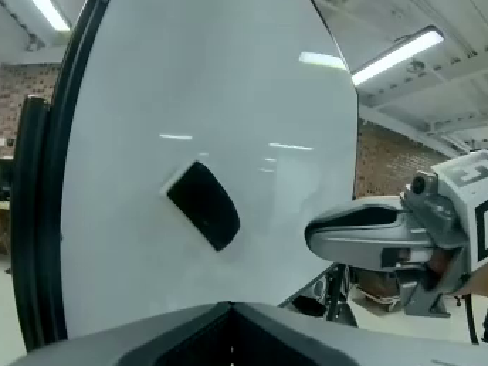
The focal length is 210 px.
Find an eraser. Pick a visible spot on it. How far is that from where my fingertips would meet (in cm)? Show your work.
Where the fingertips would meet: pixel (245, 300), depth: about 11.0 cm
Eraser: pixel (203, 203), depth: about 28.1 cm
Ahead = object depth - fingertip depth = 28.1 - 11.0 = 17.1 cm
Right of the fingertips: about -4.3 cm
Down from the fingertips: about -5.1 cm
Straight-line distance = sqrt(ahead^2 + right^2 + down^2) = sqrt(17.1^2 + (-4.3)^2 + (-5.1)^2) = 18.4 cm
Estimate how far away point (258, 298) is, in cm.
42.3
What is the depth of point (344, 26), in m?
1.605
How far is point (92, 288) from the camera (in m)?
0.182
